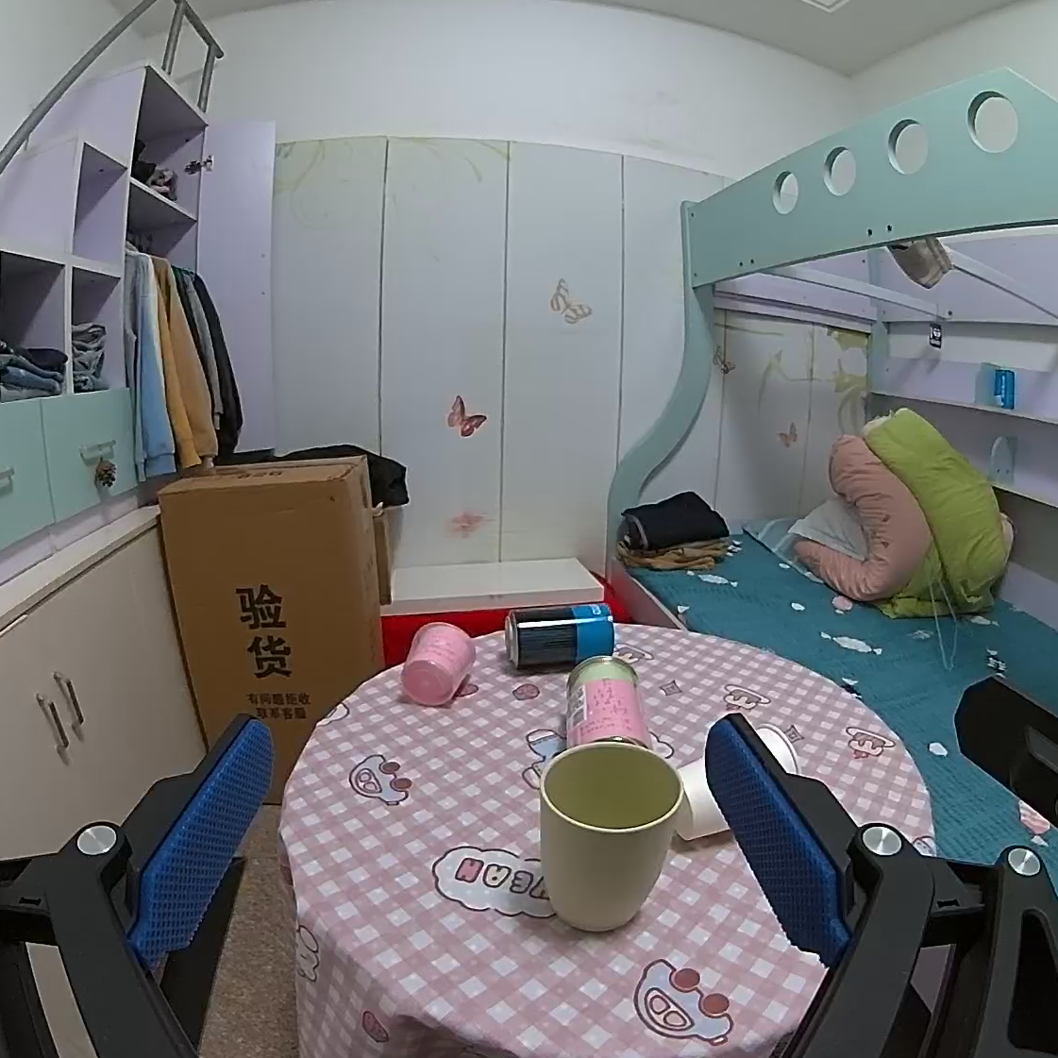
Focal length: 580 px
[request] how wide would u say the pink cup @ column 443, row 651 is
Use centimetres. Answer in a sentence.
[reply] Width-wise, the pink cup @ column 443, row 651 comes in at 6.1 centimetres.
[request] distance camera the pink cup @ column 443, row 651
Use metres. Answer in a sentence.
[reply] The estimated depth of the pink cup @ column 443, row 651 from the camera is 0.567 metres.
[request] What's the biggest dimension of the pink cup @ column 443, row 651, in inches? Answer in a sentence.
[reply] A ruler laid along the pink cup @ column 443, row 651 would read about 3.4 inches.
